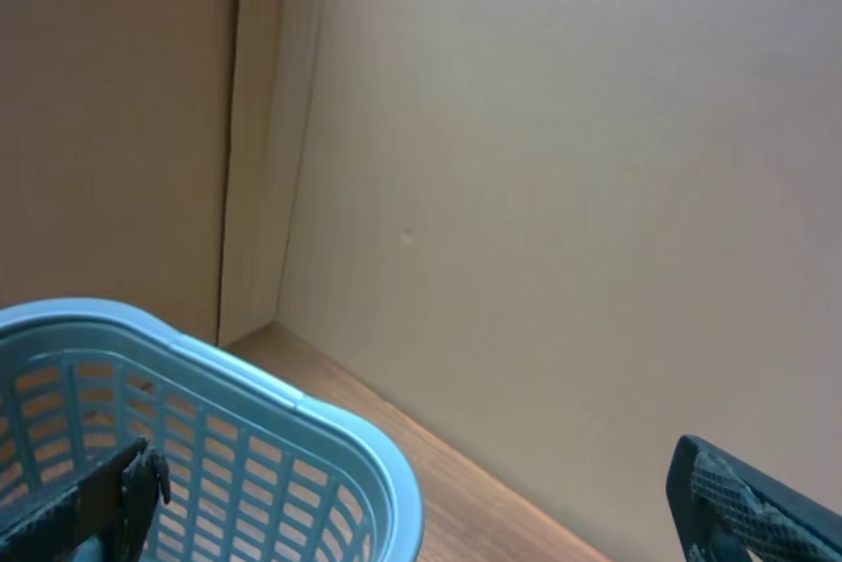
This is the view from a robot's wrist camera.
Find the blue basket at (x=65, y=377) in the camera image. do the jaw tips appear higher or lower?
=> lower
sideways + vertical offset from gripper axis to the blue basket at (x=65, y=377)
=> 24.4 cm to the left and 14.2 cm down
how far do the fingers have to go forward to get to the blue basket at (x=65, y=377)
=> 21.8 cm
